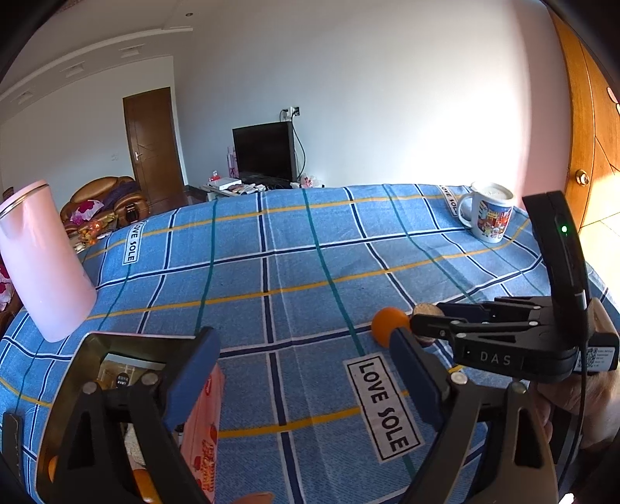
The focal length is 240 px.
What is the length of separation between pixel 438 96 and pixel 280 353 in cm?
125.2

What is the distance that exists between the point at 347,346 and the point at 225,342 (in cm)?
11.6

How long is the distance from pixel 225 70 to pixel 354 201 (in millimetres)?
2534

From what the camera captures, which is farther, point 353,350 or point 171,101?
point 171,101

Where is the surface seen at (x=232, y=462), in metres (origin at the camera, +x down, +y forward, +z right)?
(0.139, 0.118, -0.050)

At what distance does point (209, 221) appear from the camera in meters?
0.36

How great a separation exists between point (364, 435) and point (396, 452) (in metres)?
0.03

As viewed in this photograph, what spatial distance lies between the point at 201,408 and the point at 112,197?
353.3 centimetres

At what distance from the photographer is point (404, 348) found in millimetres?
94

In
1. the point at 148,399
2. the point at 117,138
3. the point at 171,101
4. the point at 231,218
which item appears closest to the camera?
the point at 148,399

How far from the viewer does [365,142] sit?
121.6 cm

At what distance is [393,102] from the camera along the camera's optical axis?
965 mm

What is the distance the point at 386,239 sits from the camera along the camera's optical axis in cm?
36.2

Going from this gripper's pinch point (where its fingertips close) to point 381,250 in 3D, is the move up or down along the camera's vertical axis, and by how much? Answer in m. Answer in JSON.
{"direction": "up", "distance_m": 0.057}

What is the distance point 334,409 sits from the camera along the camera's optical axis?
0.505 feet

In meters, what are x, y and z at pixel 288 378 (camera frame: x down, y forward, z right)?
(0.093, 0.180, -0.012)

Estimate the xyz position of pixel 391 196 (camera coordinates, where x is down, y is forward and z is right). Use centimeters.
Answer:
(-12.7, 40.5, 16.3)

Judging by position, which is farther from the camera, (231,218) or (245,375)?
(231,218)

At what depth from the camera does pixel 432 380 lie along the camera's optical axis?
0.229 feet

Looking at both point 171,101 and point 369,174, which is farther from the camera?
point 171,101

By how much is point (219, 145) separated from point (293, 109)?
140.9 cm

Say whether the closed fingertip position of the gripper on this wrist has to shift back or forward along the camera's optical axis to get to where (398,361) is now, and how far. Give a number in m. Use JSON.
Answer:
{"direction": "back", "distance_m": 0.032}

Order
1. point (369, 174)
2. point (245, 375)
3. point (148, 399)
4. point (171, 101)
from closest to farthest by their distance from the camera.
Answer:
point (148, 399), point (245, 375), point (369, 174), point (171, 101)

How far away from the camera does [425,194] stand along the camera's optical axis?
1.360ft

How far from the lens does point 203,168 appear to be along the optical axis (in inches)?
120.95

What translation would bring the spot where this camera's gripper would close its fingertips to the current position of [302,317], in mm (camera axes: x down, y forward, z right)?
(18, 108, -1)

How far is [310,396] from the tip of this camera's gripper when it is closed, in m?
0.08
